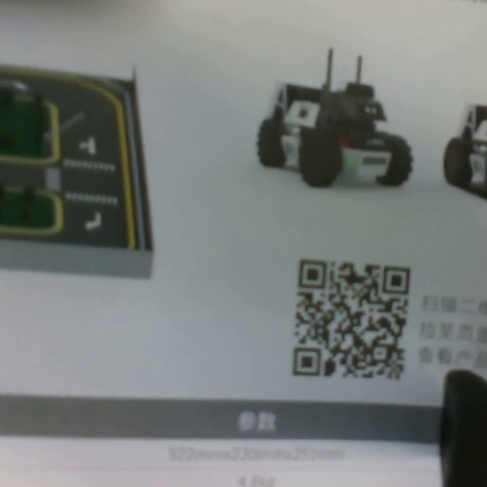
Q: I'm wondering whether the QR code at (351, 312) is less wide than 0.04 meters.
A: Yes.
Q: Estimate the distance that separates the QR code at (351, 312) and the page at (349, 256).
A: ~0.011 meters
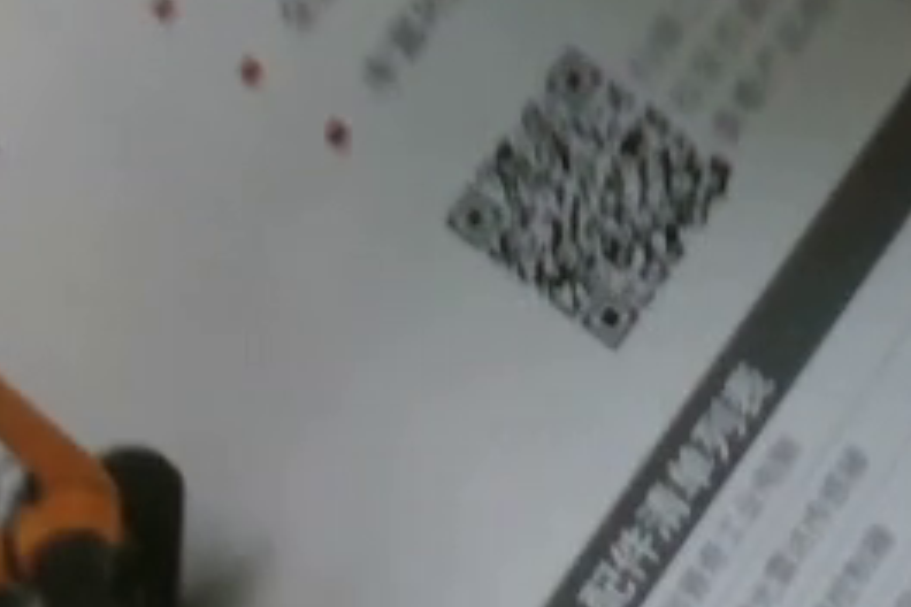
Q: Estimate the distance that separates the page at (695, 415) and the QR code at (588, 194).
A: ~0.026 meters
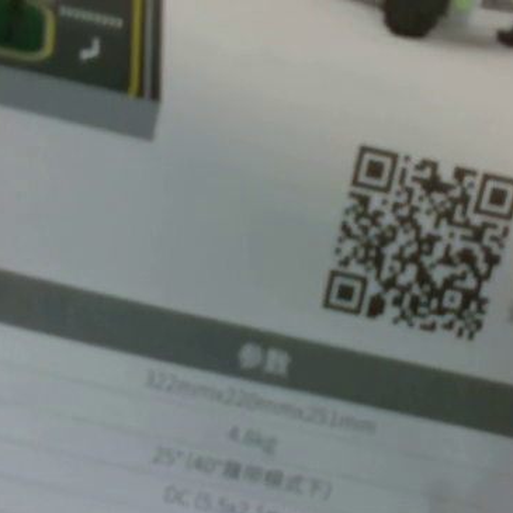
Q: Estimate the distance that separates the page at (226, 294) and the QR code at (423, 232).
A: ~0.029 meters
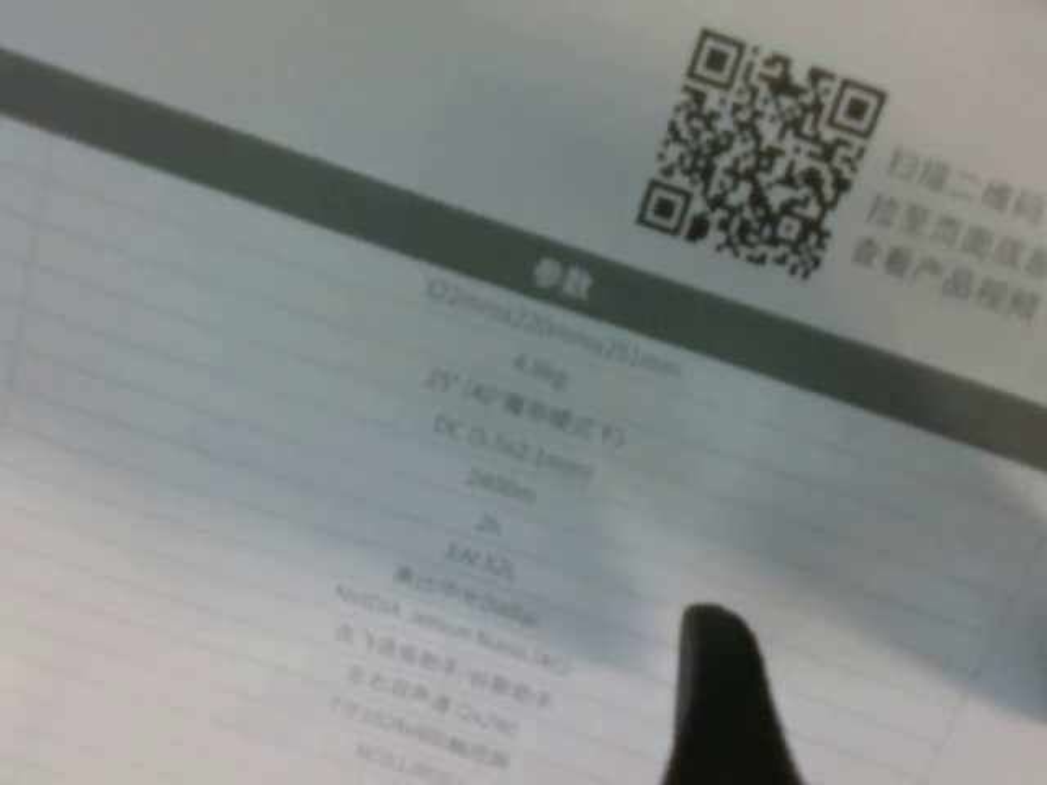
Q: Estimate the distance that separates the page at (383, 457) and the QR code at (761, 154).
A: ~0.061 meters
